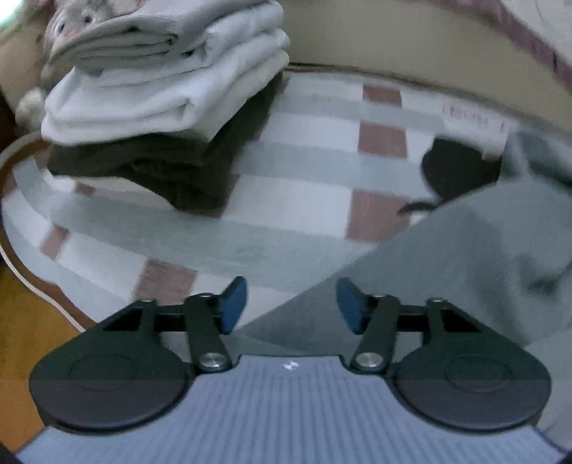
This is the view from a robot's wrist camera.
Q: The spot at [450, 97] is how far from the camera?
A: Depth: 398 millimeters.
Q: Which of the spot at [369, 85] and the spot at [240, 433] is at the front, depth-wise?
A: Looks like the spot at [240, 433].
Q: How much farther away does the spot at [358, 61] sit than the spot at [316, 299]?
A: Just about 232 millimeters.
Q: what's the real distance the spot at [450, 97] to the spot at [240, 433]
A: About 563 millimeters apart.
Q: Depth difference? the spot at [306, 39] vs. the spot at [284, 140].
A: I'd say 83 millimeters.
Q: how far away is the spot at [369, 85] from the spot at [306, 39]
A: It's about 154 millimeters.
